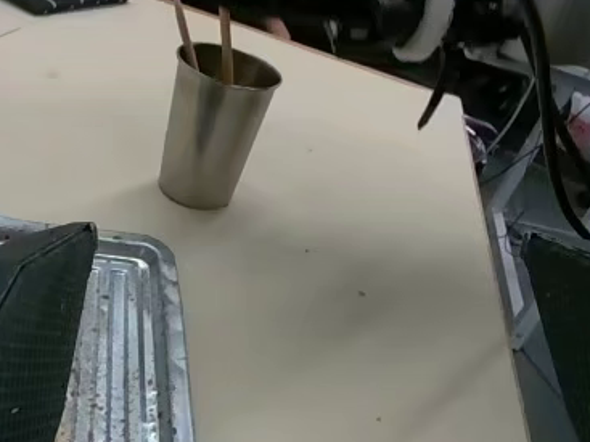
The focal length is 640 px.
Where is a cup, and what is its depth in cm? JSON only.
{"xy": [214, 119], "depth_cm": 37.4}
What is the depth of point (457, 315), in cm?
37.5
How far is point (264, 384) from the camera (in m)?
0.285
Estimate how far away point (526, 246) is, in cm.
10.2
